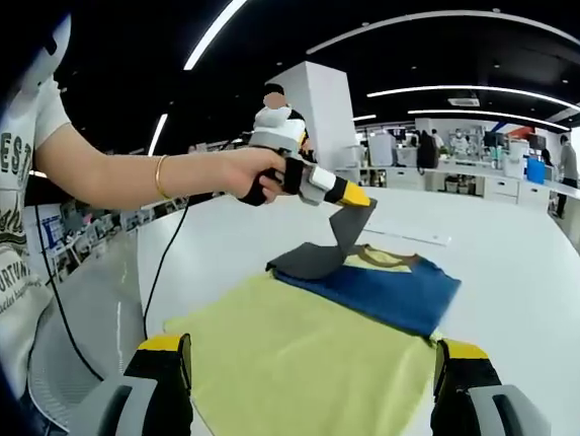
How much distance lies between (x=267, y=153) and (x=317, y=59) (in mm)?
3427

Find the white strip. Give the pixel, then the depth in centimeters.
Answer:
(415, 237), 45.5 centimeters

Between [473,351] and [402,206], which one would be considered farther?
[402,206]

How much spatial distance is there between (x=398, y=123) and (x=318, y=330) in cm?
659.0

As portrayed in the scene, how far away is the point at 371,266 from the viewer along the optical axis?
0.37 meters

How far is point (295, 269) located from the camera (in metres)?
0.41

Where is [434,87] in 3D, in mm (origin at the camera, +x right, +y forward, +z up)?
(2956, 3187, 2924)

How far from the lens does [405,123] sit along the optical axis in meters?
5.23

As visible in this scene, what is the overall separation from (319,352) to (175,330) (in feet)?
0.78

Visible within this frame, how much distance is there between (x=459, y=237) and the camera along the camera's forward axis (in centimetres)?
41.0

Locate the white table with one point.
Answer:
[524, 270]

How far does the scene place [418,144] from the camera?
1.93m

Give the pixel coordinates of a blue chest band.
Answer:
(378, 292)

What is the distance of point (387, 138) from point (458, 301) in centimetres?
239.6

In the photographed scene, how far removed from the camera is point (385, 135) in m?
2.20

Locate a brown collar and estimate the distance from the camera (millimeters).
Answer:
(385, 258), 391 millimeters

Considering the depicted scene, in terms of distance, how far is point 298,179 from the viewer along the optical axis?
0.857 feet

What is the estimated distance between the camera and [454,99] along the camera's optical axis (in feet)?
12.44

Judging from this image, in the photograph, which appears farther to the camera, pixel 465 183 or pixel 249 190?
pixel 465 183

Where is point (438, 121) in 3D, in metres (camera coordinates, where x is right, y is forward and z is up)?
(4.046, 4.517, 2.875)

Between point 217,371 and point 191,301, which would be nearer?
point 217,371
